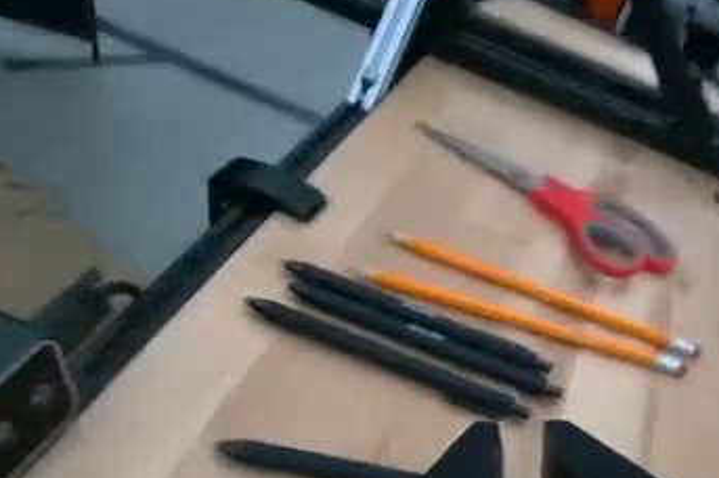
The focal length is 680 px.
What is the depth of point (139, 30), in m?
1.89
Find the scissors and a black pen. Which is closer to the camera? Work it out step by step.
Scissors: at (619, 242), depth: about 42.4 cm
Black pen: at (464, 393), depth: about 31.7 cm
Depths: 31.7 < 42.4
Closer to the camera: black pen
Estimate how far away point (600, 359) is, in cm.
36.3
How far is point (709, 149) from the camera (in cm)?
52.0
